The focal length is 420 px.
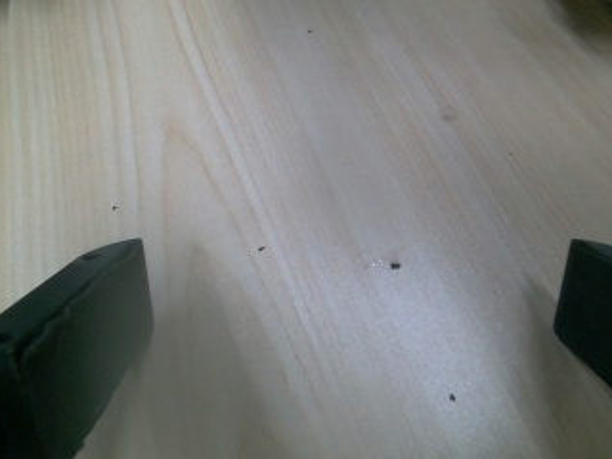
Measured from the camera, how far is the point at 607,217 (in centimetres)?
10.7

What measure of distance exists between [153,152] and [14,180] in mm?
39

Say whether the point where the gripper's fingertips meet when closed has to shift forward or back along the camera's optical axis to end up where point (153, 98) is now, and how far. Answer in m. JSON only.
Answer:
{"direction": "forward", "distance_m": 0.018}

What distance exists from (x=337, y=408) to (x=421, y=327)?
1.03 inches

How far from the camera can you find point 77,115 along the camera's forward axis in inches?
5.04

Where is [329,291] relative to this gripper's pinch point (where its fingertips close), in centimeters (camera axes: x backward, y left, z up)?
(1.2, 0.5, -0.9)

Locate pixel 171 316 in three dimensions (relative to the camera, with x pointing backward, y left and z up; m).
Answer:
(-0.098, 0.032, -0.020)

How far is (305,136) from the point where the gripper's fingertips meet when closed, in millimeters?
37

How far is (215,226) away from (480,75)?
0.096 meters

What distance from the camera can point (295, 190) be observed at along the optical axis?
0.113m

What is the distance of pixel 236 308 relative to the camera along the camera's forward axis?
9.9 centimetres

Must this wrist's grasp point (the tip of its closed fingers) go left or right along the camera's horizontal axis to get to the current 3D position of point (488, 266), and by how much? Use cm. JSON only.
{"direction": "right", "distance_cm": 3.4}

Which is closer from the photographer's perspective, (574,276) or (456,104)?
(574,276)

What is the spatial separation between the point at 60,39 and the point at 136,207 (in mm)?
79

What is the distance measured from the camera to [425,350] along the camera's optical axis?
9.3 cm

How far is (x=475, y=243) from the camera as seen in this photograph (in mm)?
105

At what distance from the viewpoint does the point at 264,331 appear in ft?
0.316

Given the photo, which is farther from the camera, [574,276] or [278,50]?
[278,50]

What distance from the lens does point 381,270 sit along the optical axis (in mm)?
102

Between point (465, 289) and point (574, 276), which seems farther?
point (465, 289)

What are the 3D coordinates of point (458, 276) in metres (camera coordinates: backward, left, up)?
(-0.101, -0.037, -0.011)

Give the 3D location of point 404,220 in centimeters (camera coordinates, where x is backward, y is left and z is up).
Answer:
(-10.8, -2.6, 0.2)

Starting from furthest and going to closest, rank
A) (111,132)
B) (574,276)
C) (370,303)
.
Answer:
(111,132) > (370,303) > (574,276)

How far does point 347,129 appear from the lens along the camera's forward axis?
4.84 inches

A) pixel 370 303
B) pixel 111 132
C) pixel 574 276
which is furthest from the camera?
pixel 111 132

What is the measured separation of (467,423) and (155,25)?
0.154m

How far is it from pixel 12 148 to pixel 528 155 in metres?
0.150
